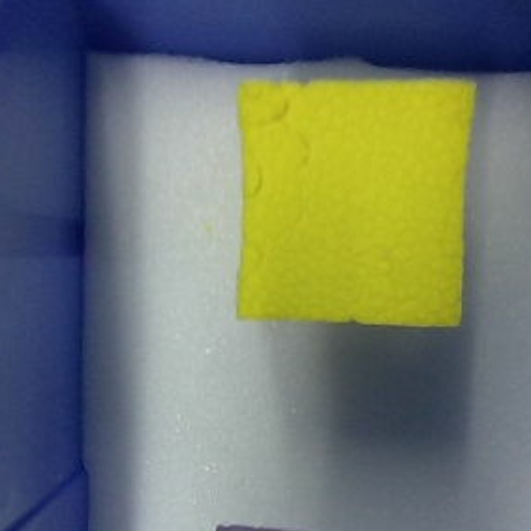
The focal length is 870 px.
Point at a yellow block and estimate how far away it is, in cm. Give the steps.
Pixel: (353, 162)
Edges: (355, 321), (357, 81)
Size in pixels = sqrt((357 - 355)^2 + (321 - 81)^2) = 240 px
Physical size ≈ 5.9 cm
Distance = focal length * physical size / size in pixels = 870 * 5.9 / 240 = 21.4 cm
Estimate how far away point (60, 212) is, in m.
0.26
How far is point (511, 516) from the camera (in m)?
0.29
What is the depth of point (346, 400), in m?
0.29
